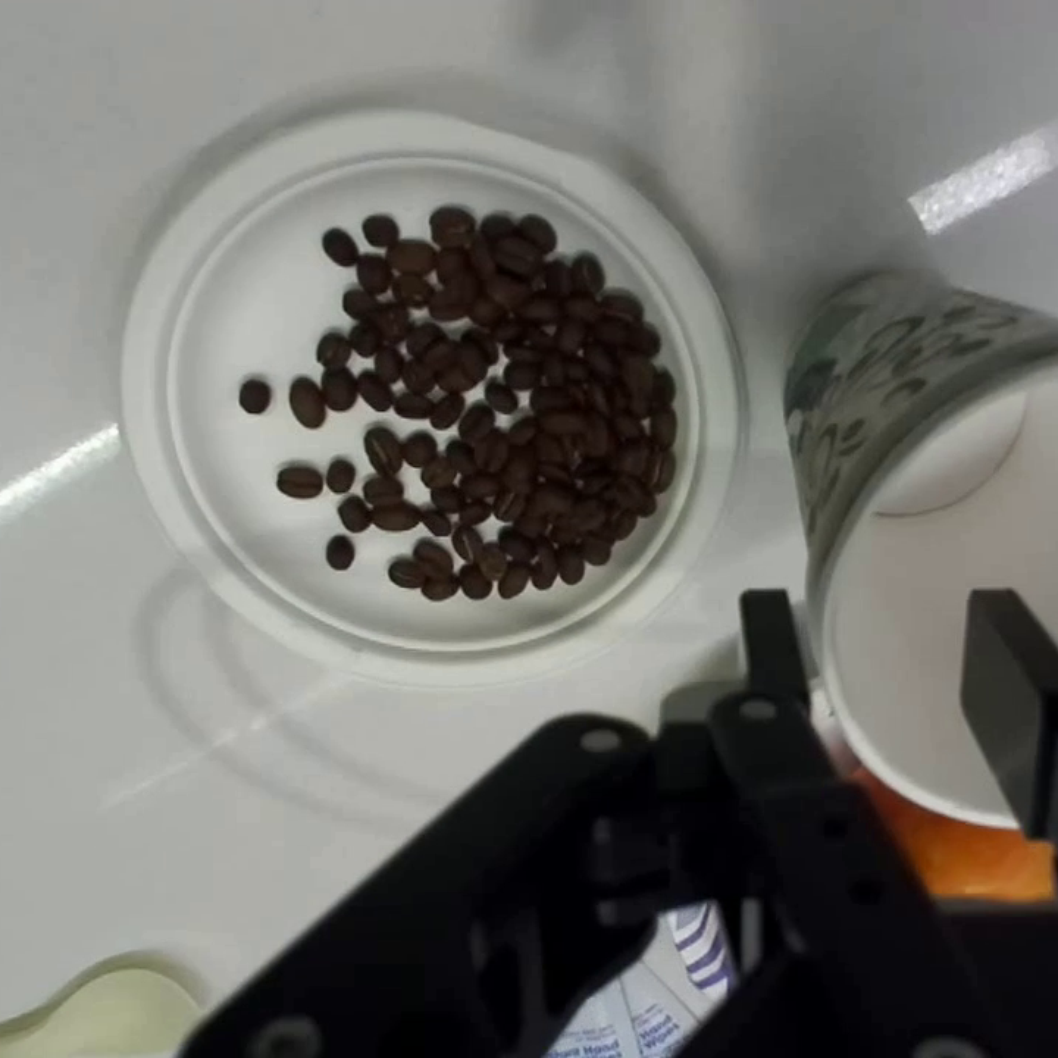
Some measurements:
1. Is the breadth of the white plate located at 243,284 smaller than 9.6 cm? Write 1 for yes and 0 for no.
0
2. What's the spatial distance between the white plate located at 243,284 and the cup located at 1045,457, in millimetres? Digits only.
195
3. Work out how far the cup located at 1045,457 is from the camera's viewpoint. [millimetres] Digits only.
257
